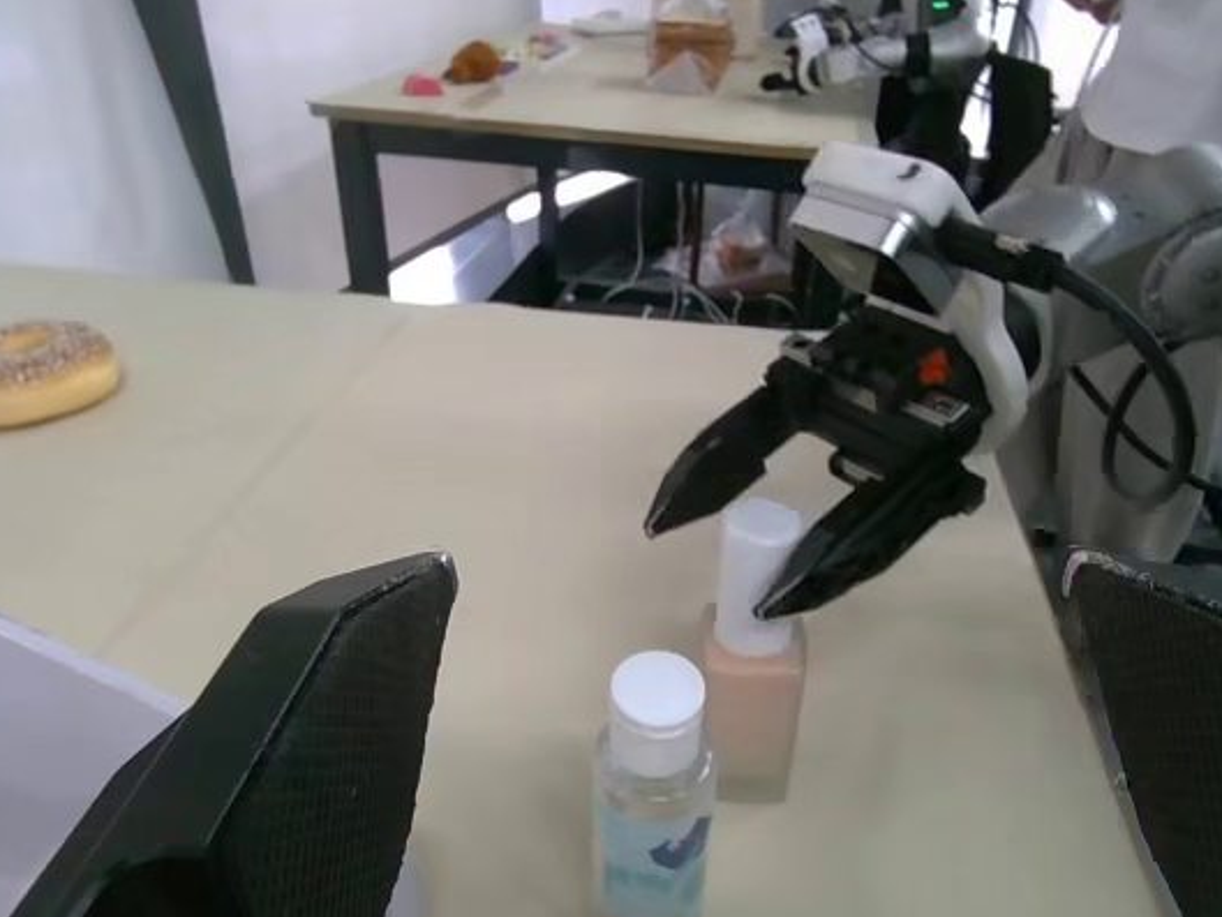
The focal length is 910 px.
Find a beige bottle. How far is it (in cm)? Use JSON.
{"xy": [754, 659], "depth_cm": 28.9}
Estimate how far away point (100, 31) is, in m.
1.007
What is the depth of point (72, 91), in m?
0.970
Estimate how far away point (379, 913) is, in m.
0.078
